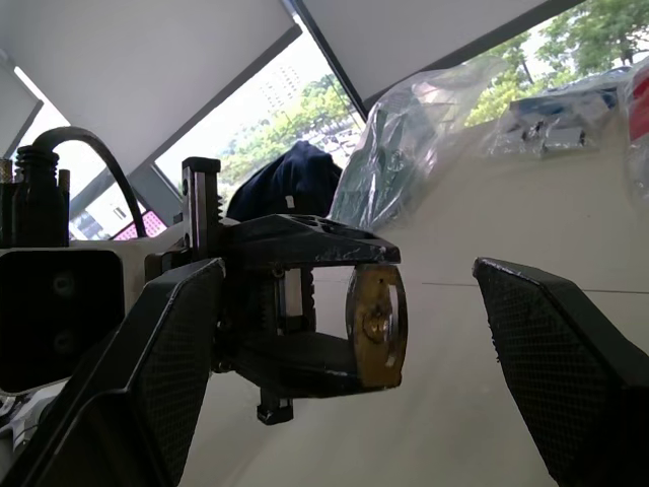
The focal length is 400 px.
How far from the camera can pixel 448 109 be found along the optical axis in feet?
1.87

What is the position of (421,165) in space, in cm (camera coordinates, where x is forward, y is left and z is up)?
(56.9, -14.5, 11.0)

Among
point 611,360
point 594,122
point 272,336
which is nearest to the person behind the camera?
point 611,360

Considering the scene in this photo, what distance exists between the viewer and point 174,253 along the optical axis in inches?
6.22

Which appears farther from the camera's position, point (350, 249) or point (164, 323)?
point (350, 249)

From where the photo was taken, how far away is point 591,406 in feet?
0.20

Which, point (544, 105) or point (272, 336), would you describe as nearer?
point (272, 336)

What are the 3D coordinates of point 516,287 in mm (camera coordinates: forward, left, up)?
(82, -41, -9)

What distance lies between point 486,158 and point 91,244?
0.50 meters

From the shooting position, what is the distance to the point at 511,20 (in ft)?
2.11

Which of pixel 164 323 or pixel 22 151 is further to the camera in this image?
pixel 22 151

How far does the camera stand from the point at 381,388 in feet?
0.34

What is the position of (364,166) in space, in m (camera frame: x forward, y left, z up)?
(0.579, -0.066, 0.111)

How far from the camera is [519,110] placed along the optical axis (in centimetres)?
49.1

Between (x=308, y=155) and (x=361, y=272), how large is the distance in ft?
2.86

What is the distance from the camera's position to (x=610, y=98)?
1.399ft

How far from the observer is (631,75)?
1.371 ft

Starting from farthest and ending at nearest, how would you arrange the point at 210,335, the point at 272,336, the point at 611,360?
the point at 272,336 → the point at 210,335 → the point at 611,360

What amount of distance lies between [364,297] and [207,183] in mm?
84

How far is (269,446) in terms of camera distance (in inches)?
14.81

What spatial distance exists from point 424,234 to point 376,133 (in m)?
0.18

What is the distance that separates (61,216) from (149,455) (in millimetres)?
114

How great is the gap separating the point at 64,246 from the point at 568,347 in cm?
15.3
